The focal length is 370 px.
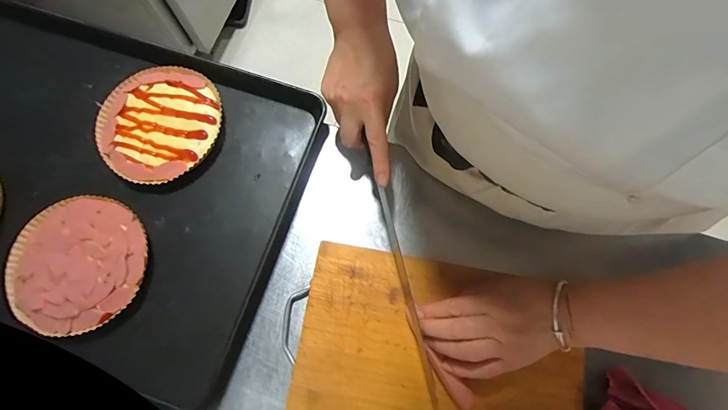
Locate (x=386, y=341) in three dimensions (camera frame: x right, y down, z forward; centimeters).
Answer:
(2.4, 14.4, 39.2)

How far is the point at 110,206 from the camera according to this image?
0.424m

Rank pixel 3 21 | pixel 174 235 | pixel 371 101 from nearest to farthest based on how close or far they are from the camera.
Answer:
pixel 371 101, pixel 174 235, pixel 3 21

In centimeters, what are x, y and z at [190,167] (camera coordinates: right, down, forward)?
(-20.4, -4.5, 43.5)

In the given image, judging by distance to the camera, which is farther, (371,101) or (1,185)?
(1,185)

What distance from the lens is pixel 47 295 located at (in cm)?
38.3

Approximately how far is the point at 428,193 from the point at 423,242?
6.0 centimetres

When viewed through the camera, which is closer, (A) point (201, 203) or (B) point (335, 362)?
(B) point (335, 362)

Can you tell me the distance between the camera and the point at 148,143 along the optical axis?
0.444 m

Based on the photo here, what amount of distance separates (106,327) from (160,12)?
3.660ft

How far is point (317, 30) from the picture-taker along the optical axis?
5.774 ft

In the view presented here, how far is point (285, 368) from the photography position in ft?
1.271

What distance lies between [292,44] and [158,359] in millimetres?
1583

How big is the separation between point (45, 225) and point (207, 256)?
7.23 inches

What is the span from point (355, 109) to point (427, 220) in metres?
0.157

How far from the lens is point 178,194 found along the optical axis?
0.435m

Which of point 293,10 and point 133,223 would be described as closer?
point 133,223

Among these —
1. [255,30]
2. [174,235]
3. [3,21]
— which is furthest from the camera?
[255,30]

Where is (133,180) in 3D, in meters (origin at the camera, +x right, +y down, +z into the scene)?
(-0.272, -0.029, 0.434)

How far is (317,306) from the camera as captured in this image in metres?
0.395

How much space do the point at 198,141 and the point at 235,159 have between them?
4.9cm

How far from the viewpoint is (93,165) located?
454 millimetres

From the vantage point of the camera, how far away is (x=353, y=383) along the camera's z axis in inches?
14.96
